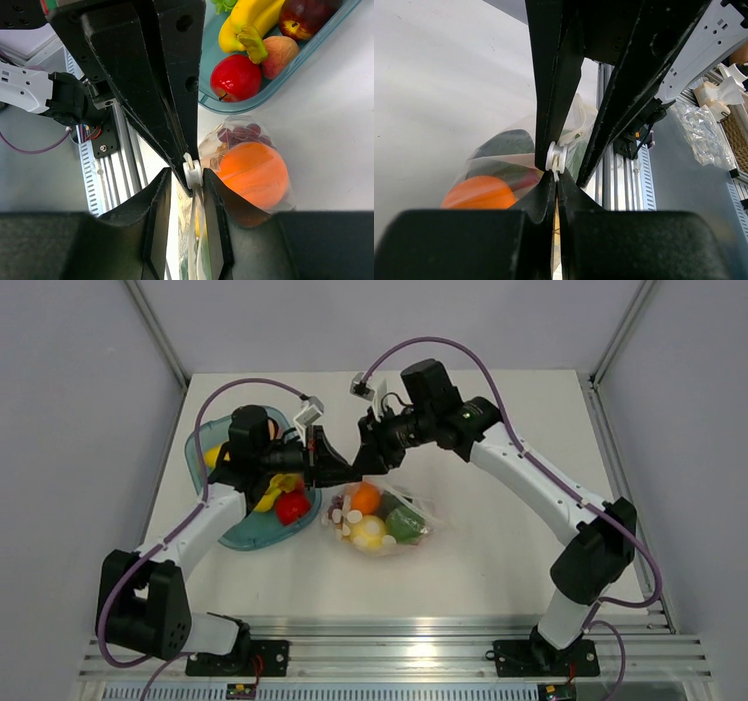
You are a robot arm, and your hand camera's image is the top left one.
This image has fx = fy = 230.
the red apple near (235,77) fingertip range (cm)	23.9
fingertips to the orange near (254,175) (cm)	11.6
